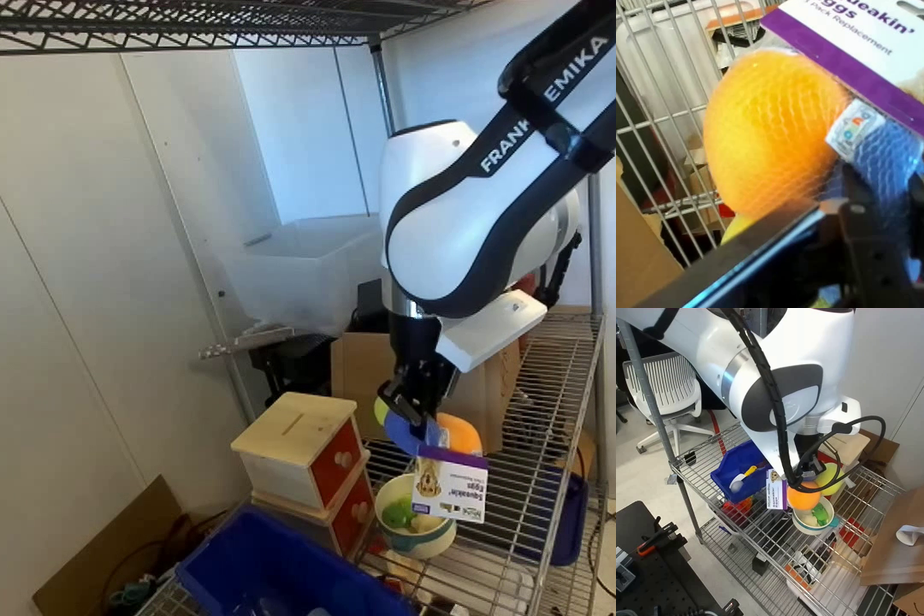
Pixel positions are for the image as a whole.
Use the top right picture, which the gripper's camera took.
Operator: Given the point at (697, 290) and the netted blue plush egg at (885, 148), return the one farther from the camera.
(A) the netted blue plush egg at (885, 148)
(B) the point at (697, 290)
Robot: (A)
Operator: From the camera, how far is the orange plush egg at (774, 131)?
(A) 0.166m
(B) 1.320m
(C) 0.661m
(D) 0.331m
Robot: (A)
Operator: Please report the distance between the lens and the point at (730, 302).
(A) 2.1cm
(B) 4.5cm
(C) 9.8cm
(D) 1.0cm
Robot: (C)
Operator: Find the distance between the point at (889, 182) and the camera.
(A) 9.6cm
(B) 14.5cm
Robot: (B)
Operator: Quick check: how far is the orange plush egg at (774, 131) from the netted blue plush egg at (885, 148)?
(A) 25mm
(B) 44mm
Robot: (B)
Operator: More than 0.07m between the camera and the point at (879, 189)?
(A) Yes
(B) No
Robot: (A)
